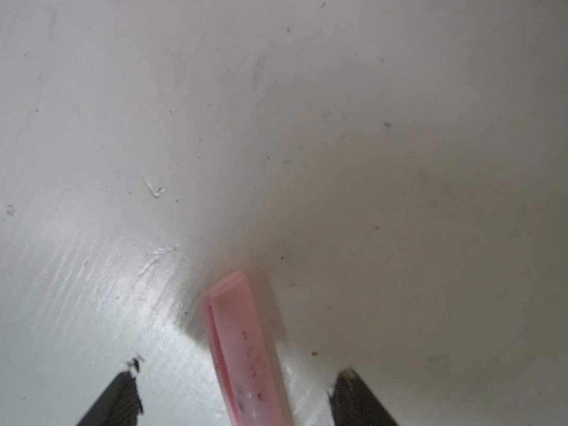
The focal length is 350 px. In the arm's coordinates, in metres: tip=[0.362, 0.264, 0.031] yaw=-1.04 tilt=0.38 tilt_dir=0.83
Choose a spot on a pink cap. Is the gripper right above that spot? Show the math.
Pink cap: at (238, 346)
Spot straight below the gripper: (235, 367)
Offset right in the image ~ 0.001 m
Offset up in the image ~ 0.005 m
Image right, in the arm's axes = (cos(yaw), sin(yaw)) = (cos(-1.04), sin(-1.04)) = (0.506, -0.862)
Image up, in the arm's axes = (-sin(yaw), cos(yaw)) = (0.862, 0.506)
Move = offset right * image right + offset up * image up = 0.001 * (0.506, -0.862) + 0.005 * (0.862, 0.506) = (0.005, 0.002) m
Goal = tip + move = (0.362, 0.264) + (0.005, 0.002) = (0.367, 0.266) m
Length of the move = sqrt(0.005**2 + 0.002**2) = 0.005 m
Lined up (within 0.02 m)? 0.005 < 0.02, so yes
